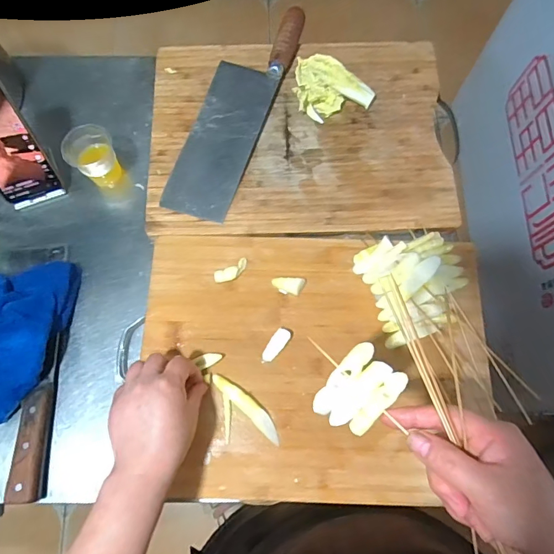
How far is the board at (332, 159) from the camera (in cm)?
56.9
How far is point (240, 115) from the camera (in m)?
0.553
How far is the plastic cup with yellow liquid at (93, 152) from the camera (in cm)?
54.8
